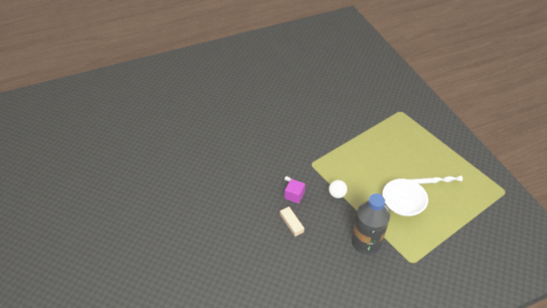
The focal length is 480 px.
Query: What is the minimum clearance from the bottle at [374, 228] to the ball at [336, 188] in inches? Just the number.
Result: 3.2
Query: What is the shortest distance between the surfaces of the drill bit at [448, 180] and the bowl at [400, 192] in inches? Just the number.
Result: 0.6
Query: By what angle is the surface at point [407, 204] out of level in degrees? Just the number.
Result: 0
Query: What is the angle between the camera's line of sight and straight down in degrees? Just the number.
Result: 41
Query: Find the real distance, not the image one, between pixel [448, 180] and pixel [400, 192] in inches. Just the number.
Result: 4.7
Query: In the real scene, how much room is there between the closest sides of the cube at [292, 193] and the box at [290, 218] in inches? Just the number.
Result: 1.0
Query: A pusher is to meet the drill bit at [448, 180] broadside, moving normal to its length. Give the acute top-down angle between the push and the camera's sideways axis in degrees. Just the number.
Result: 86
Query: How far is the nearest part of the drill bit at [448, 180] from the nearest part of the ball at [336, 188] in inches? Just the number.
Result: 5.6
